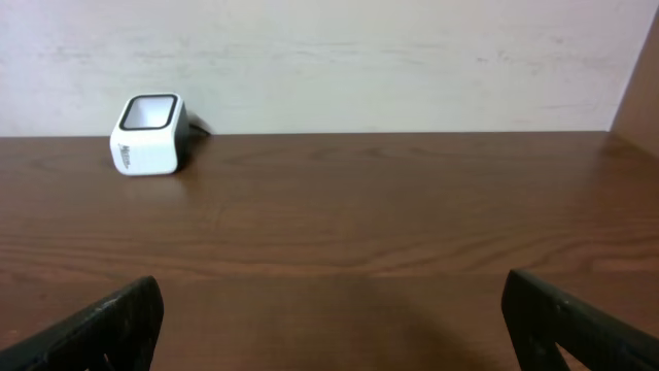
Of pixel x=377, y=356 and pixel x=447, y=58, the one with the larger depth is pixel x=447, y=58.
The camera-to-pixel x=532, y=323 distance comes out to 8 centimetres.
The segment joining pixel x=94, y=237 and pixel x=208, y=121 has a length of 29 centimetres.
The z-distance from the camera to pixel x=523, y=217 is 40 centimetres.
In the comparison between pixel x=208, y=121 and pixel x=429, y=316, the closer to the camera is pixel x=429, y=316.
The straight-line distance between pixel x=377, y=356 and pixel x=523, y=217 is 26 centimetres.
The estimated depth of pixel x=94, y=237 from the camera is 37 centimetres.
